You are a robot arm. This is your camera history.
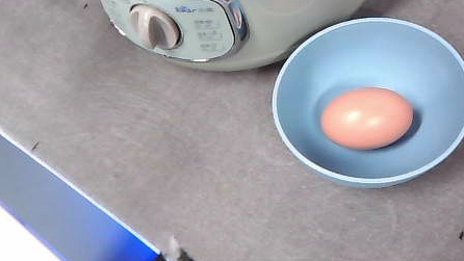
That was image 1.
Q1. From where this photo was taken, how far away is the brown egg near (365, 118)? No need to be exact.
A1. 32 cm

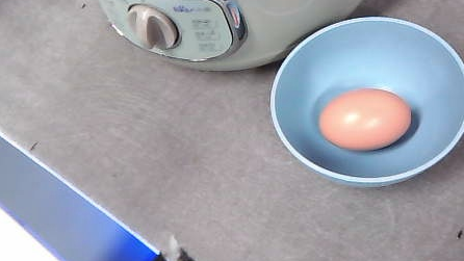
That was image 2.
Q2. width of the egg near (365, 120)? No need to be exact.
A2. 4 cm

